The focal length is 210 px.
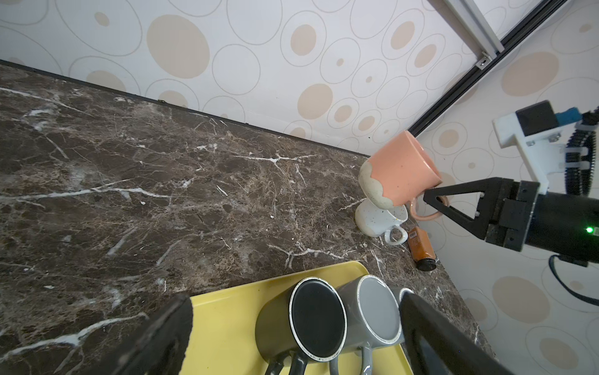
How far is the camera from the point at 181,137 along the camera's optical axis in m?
0.406

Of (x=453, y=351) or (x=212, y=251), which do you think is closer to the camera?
(x=453, y=351)

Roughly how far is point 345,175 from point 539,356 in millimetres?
624

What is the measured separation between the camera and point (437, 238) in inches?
28.03

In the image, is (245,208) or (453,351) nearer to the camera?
(453,351)

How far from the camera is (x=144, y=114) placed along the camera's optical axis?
0.394 m

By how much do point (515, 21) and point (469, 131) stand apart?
0.268 meters

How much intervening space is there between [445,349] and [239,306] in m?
0.278

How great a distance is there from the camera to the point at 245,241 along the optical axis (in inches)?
13.97

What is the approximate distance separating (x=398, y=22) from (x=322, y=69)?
19.2cm

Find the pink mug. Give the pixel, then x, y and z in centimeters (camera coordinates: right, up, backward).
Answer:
(401,169), at (14.5, 2.4, -28.9)

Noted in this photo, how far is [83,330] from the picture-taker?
0.211 metres

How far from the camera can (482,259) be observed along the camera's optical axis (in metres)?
0.610

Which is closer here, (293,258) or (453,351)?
(453,351)

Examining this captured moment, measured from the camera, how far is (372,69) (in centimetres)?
55.6

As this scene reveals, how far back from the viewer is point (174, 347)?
81 millimetres

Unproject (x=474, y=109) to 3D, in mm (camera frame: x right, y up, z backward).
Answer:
(553, 227, -651)

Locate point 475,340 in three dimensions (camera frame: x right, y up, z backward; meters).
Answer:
(0.440, -0.349, -0.513)
